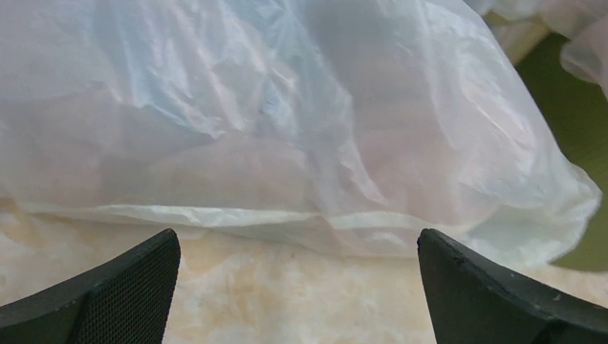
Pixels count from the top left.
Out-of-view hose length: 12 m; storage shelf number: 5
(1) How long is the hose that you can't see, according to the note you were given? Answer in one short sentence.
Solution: The hose is 12 m long.
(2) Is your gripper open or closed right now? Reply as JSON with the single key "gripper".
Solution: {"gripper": "open"}
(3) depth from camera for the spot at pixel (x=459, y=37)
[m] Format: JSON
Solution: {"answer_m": 0.215}
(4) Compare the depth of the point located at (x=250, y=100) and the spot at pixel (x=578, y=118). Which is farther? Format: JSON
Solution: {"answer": "spot at pixel (x=578, y=118)"}
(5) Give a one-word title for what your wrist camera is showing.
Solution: Plastic
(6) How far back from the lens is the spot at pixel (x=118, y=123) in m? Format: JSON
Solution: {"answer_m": 0.171}
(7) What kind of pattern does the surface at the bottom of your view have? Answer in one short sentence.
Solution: It has a mottled pattern of cream and tan patches.
